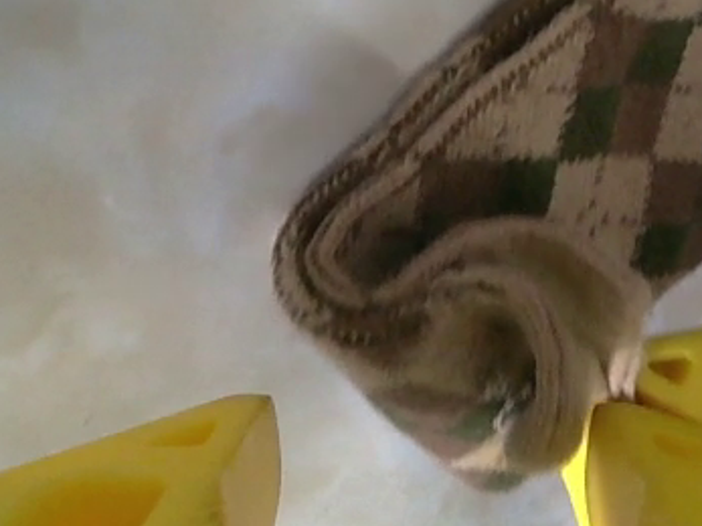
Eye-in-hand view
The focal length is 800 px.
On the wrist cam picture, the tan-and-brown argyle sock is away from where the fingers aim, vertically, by 0.8in up.
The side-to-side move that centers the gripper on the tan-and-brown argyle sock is 0.2in right.
